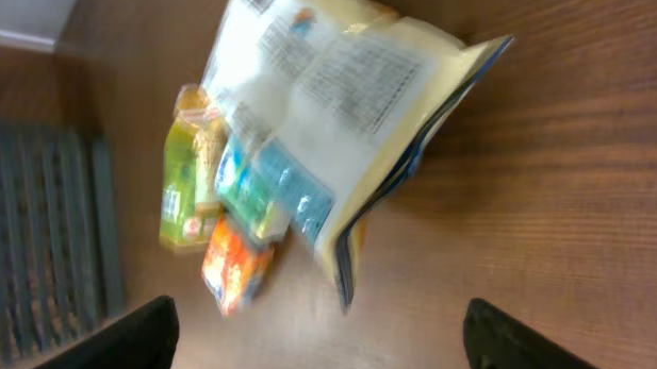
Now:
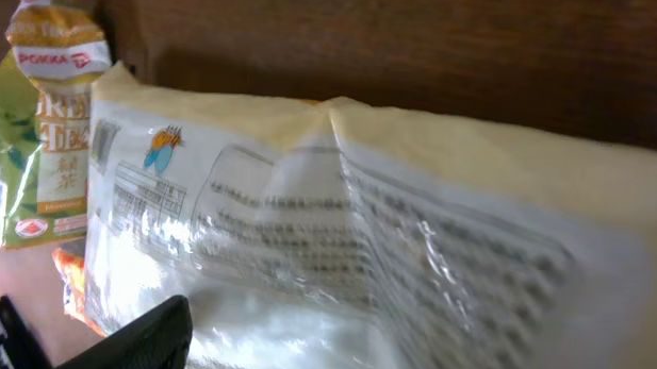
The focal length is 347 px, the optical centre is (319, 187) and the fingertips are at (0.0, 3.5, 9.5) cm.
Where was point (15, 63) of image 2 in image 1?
[182, 119]
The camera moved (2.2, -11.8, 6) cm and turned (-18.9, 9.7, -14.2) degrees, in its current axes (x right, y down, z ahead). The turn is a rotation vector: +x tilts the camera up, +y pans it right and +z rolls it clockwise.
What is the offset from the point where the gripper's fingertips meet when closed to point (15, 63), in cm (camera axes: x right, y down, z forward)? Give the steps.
In image 1: (182, 119)
Lens distortion: small
With the camera's turn undone = (182, 119) rotated by (18.9, -9.7, 14.2) degrees = (123, -77)
Shift in y = -77 - 63 = -140 px
Pixels from centre = -77 - 187 = -264 px
Depth = (focal length · move down - pixels from centre · move ahead) / shift = (347 · (-11.8) - (-264) · 6) / (-140) = (-4094.6 - (-1584)) / (-140) = -2510.6 / (-140) = 17.9 cm
Right of the camera ≈ -15.9 cm
Down from the camera ≈ -6.5 cm
Offset = (right, down, depth) - fingertips = (-15.9, -6.5, 17.9) - (0.0, 3.5, 9.5) = (-15.9, -10.0, 8.4) cm
Between the fingers? no
